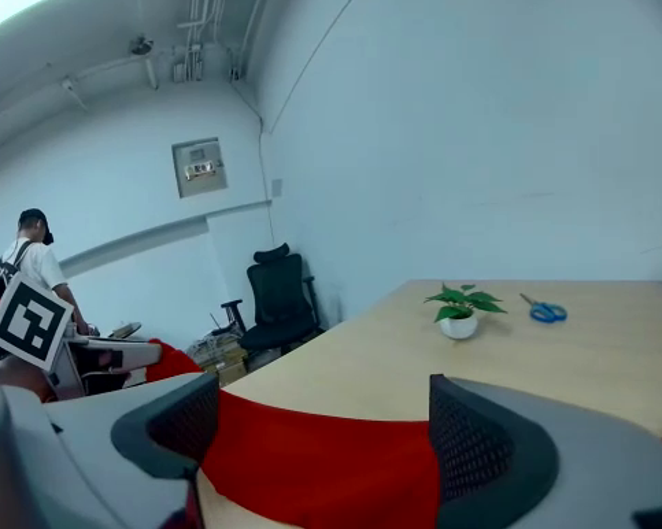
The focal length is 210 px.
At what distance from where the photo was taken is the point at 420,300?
0.531 m

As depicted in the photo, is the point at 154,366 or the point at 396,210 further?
the point at 396,210

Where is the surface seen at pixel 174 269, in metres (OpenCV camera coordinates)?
(-1.415, 0.029, 1.596)

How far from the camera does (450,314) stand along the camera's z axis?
30.4 cm

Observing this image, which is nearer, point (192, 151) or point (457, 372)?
point (457, 372)

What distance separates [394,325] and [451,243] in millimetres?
488

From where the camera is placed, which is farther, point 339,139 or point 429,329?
point 339,139

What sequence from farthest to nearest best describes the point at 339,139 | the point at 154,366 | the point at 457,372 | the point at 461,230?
1. the point at 339,139
2. the point at 461,230
3. the point at 457,372
4. the point at 154,366

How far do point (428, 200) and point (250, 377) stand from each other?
32.71 inches

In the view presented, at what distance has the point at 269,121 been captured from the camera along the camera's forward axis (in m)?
1.704

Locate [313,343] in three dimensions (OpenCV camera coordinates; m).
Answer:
(-0.038, 0.175, 0.440)

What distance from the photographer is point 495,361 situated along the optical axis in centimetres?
24.3

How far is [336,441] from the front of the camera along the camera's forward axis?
181mm

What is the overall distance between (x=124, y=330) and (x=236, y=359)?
0.965 m

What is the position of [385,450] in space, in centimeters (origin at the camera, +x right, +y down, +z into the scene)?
(5.9, 18.5, 16.2)

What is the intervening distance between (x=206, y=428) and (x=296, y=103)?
1.748m

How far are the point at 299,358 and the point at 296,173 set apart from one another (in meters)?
1.502

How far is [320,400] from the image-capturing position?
261mm

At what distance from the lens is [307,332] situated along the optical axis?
1.234 meters

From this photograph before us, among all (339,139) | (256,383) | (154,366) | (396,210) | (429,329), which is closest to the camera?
(154,366)

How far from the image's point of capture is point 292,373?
34.0 centimetres

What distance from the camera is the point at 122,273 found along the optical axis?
4.378 feet

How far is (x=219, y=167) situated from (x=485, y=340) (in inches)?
86.97
